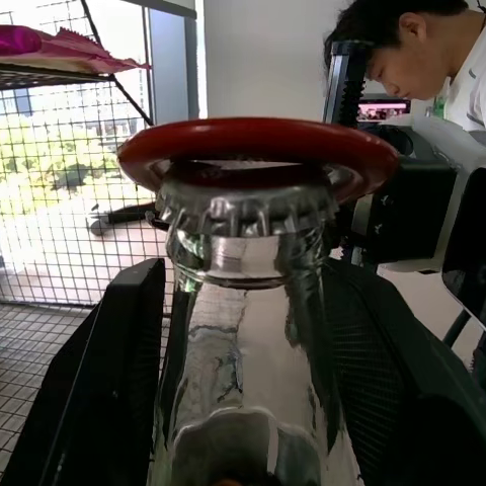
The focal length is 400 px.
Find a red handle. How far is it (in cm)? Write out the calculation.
Position in the image: (363, 159)
Edge pixels: (120, 149), (396, 165)
Apparent span = sqrt((396 - 120)^2 + (165 - 149)^2) = 276 px
Actual span: about 4.9 cm
Depth = focal length * actual span / apparent span = 400 * 4.9 / 276 = 7.1 cm
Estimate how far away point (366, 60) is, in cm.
13.5
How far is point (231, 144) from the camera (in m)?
0.064
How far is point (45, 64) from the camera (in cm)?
23.2
